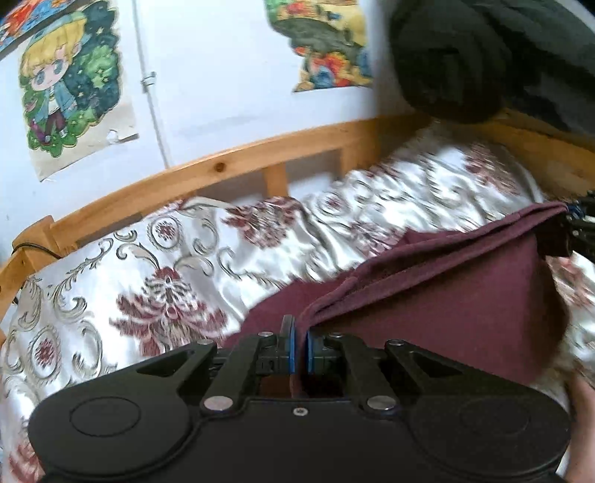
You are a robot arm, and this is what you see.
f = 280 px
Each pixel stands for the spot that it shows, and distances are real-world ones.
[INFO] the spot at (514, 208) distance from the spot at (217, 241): 592 millimetres
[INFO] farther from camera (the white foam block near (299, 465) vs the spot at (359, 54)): no white foam block in view
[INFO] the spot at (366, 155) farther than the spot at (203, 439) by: 588 millimetres
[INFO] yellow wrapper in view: nope
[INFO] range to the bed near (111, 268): 343 millimetres
